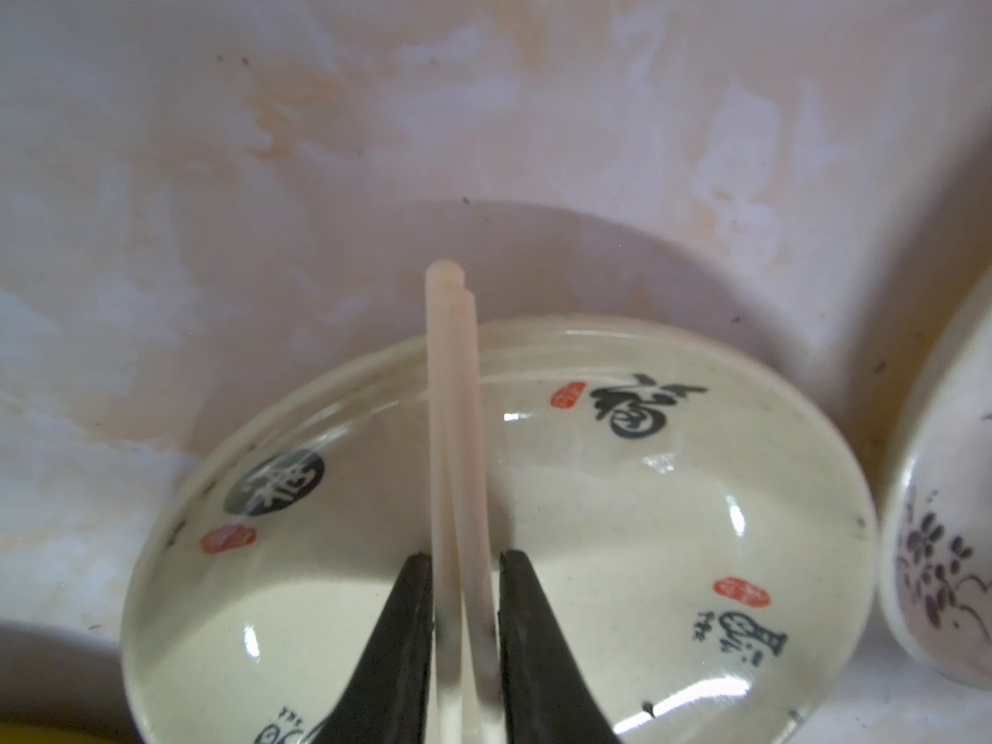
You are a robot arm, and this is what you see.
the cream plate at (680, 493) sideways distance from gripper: Right: 4.7 centimetres
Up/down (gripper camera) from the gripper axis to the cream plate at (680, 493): Up
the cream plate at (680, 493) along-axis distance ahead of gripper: 0.9 centimetres
